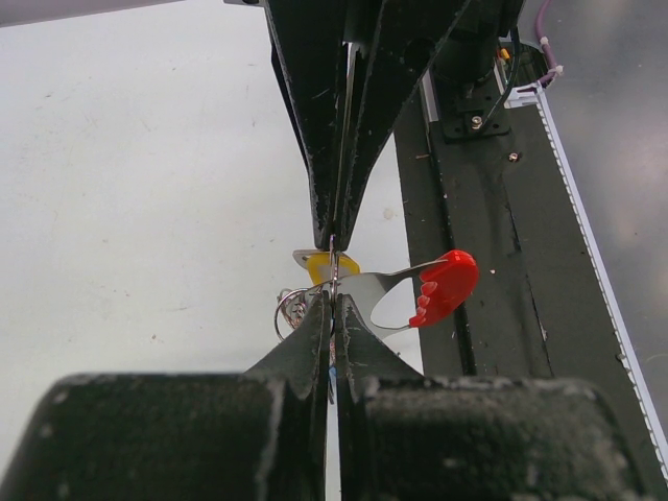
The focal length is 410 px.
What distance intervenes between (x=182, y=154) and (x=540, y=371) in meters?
0.439

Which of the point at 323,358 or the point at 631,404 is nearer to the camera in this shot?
the point at 323,358

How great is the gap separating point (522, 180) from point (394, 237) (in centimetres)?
14.2

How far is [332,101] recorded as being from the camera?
0.115 m

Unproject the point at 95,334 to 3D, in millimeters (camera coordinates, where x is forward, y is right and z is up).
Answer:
(397, -238, -79)

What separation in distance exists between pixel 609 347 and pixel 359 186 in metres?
0.307

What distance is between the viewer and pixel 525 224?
387mm

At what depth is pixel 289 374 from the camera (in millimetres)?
79

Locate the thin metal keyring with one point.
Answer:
[290, 305]

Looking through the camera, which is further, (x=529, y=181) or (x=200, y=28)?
(x=200, y=28)

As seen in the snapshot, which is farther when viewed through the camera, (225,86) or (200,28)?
(200,28)

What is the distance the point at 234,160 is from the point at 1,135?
0.338m

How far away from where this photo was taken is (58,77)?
57.6 cm

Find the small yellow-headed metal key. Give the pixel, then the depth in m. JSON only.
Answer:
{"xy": [323, 266], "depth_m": 0.168}

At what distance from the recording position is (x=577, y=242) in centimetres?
37.4

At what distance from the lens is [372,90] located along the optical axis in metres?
0.112

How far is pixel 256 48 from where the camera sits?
0.549m

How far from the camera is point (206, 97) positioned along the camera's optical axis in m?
0.522

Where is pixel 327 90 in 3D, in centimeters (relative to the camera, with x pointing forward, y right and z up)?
(11.2, -0.3, 4.5)
